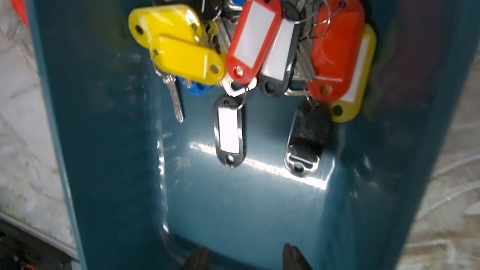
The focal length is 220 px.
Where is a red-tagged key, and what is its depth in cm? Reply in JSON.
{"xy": [262, 7], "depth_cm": 11.0}
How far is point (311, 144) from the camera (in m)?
0.13
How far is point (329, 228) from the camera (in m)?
0.14
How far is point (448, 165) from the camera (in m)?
0.12
